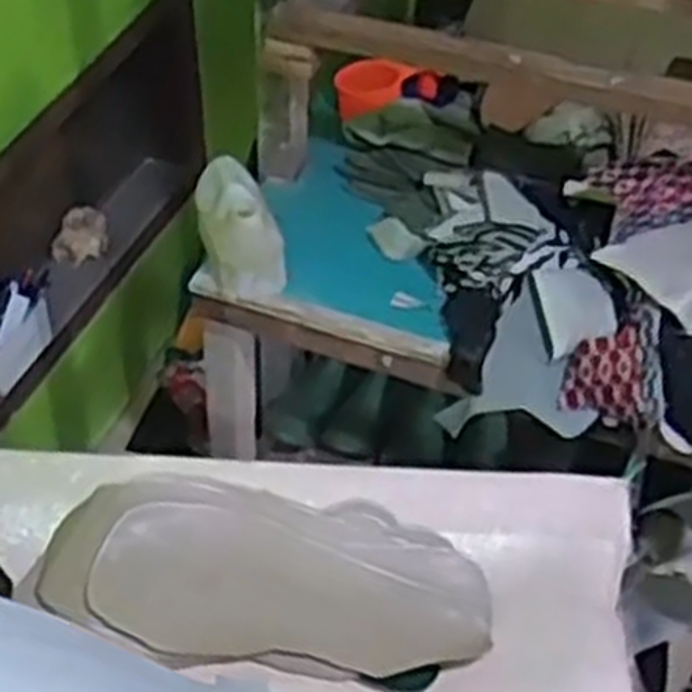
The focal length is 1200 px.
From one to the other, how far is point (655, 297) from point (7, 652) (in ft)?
2.69

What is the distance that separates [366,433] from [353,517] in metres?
0.62

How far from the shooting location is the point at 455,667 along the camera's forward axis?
0.81m

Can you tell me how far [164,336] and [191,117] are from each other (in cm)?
34.5

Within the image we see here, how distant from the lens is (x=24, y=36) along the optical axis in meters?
1.33

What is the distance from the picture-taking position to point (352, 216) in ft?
4.18

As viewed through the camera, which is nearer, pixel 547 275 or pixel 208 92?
pixel 547 275

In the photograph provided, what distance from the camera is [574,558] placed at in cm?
87.3

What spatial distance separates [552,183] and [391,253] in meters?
0.18

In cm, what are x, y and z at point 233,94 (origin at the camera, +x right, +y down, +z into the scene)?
(-16.7, -37.5, 177.4)

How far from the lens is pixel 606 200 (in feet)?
3.95

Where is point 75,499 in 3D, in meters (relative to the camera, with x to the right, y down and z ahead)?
(-0.200, 0.114, 0.878)

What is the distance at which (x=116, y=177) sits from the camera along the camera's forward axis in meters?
1.83

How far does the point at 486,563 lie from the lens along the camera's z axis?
85.9 cm

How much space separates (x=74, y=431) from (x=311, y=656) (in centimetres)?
95.9

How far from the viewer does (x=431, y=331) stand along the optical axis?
115.9 cm

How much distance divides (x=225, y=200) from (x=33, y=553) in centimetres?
43.2

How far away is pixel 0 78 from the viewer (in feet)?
4.33

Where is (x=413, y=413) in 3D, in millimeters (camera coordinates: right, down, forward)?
(80, 82, 1525)
